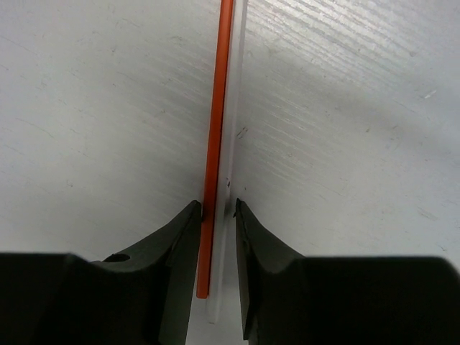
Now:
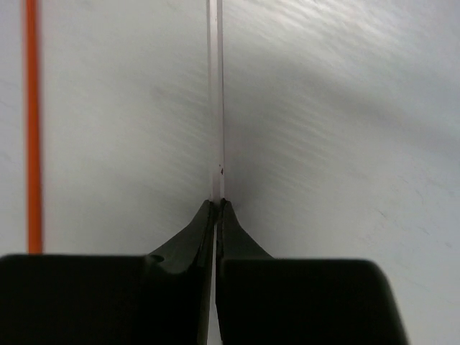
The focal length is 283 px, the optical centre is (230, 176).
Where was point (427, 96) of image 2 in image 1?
out of view
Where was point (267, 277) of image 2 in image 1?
on the gripper
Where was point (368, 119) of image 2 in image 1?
[437, 165]
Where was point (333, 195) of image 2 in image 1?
[393, 231]
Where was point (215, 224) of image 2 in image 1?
on the gripper
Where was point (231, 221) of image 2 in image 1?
on the gripper
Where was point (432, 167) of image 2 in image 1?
out of view
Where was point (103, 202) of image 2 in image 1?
hidden
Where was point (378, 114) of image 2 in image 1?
[447, 161]
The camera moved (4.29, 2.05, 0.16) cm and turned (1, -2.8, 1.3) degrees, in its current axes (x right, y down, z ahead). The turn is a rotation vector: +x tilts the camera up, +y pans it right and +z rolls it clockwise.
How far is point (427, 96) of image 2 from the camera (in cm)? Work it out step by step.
In image 1: out of view, so can't triangulate
Depth by eye ≈ 12.0 cm
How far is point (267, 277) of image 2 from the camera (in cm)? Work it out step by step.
In image 1: it moves with the camera, so can't triangulate
Depth by eye ≈ 3.3 cm
